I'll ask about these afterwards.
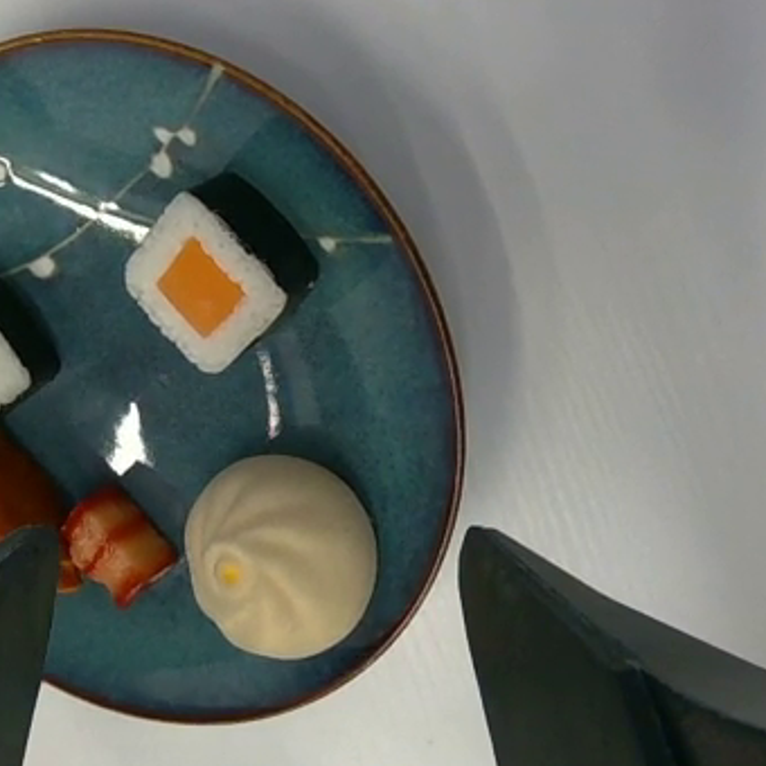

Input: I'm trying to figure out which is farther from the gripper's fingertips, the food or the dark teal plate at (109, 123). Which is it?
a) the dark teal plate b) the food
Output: a) the dark teal plate
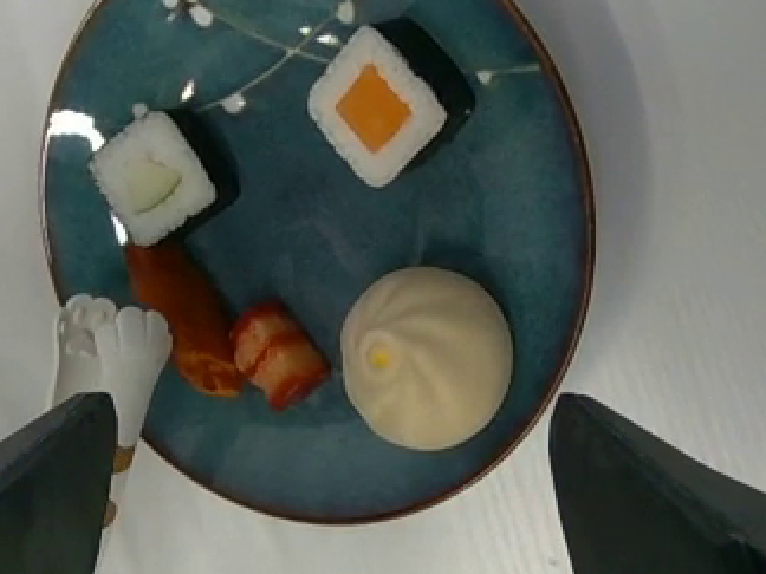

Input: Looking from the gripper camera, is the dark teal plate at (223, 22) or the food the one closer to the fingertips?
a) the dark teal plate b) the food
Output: b) the food
